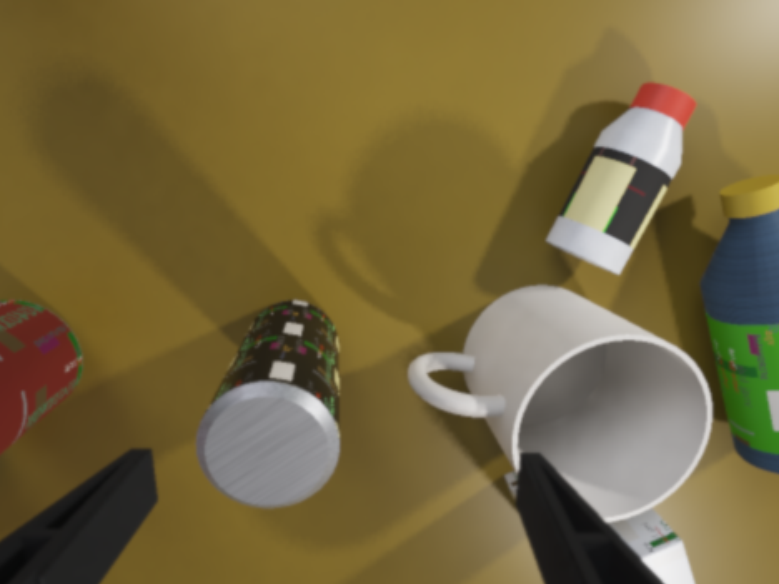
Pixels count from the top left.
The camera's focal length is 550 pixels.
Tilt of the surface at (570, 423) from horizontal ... 88°
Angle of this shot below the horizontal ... 76°
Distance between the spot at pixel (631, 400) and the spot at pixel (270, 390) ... 21.7 cm
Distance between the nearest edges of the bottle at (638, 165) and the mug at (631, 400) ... 2.0 cm
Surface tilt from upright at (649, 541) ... 0°
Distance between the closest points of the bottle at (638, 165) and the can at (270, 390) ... 13.0 cm
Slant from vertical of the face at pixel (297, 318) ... 0°
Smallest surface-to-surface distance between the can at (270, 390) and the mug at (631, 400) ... 3.6 cm
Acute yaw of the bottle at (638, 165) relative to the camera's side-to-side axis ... 66°
